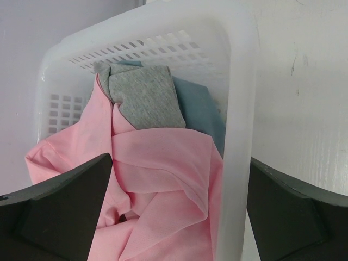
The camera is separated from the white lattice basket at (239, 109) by 4.1 in.
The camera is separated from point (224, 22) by 4.4 in.
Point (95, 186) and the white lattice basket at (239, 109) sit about 3.6 in from each other.
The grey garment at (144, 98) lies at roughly 7.3 in from the camera.
